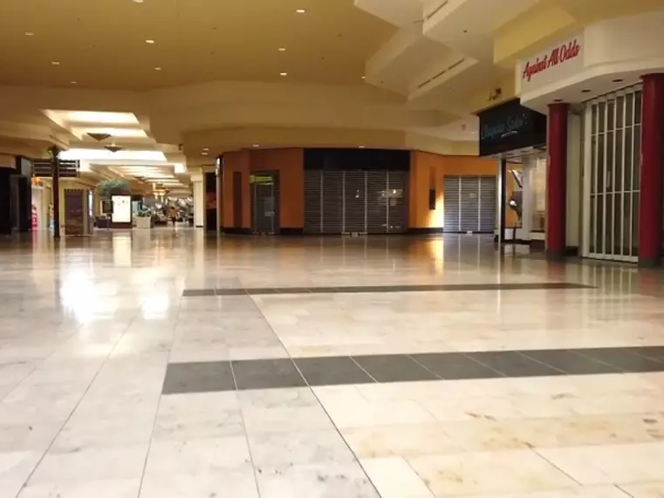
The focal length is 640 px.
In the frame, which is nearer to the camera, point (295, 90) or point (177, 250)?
point (177, 250)

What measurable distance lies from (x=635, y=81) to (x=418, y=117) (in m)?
14.8

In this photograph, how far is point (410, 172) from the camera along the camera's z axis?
31.9 meters

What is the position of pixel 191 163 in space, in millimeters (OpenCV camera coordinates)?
(-9212, -5604, 42085)

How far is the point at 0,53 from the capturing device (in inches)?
734

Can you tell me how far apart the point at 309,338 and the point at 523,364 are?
168 cm

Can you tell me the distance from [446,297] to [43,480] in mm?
5834

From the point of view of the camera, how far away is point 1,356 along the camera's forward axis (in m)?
4.44

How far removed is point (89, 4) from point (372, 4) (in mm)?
6359

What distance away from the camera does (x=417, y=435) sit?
9.46 feet

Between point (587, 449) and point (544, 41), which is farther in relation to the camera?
point (544, 41)

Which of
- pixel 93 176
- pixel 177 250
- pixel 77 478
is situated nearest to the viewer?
pixel 77 478

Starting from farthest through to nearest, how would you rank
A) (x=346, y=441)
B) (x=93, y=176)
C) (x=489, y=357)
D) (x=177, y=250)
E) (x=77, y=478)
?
(x=93, y=176), (x=177, y=250), (x=489, y=357), (x=346, y=441), (x=77, y=478)

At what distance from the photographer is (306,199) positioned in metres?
31.4

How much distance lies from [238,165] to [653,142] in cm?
2300

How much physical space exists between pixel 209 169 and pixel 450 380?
3974 centimetres

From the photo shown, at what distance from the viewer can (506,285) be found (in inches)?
353

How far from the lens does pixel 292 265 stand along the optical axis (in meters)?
12.5

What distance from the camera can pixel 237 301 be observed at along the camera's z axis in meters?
7.31

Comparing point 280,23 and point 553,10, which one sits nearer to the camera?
point 553,10

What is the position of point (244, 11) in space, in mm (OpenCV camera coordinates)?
(-1974, -5366, 14535)

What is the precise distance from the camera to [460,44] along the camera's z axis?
542 inches

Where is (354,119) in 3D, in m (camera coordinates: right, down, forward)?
(0.89, -5.13, 25.44)
